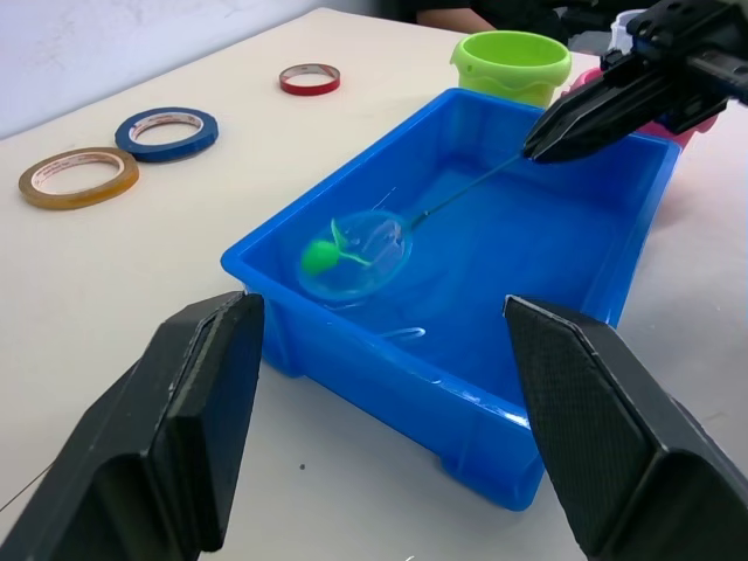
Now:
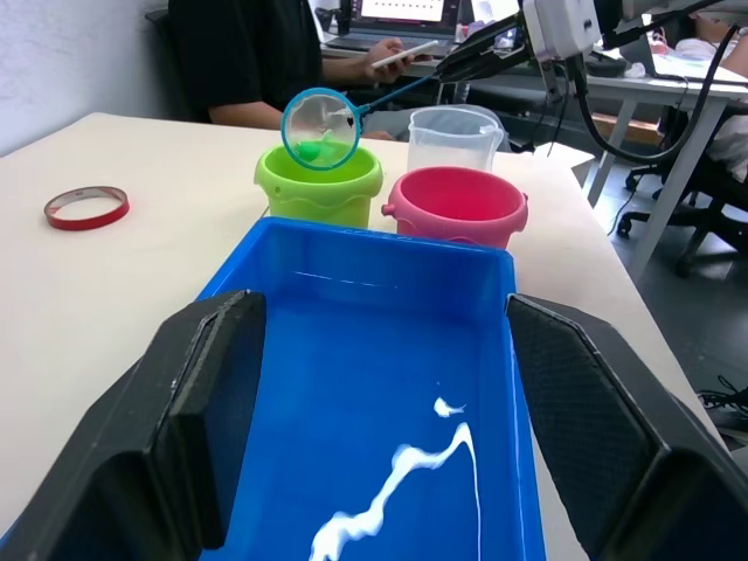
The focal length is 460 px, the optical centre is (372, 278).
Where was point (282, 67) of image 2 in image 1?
out of view
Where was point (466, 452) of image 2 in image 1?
hidden
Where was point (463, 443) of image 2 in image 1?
hidden
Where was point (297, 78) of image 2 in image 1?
out of view
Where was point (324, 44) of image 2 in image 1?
out of view
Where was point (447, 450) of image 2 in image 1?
hidden
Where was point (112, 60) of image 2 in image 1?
out of view
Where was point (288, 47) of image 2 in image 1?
out of view
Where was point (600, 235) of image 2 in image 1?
out of view
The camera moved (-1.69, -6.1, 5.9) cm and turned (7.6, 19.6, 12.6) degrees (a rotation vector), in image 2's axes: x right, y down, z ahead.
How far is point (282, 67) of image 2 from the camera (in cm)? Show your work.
In image 1: out of view, so can't triangulate
Estimated depth ≈ 96.9 cm
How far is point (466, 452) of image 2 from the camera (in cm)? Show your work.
In image 1: hidden, so can't triangulate
Estimated depth ≈ 26.9 cm
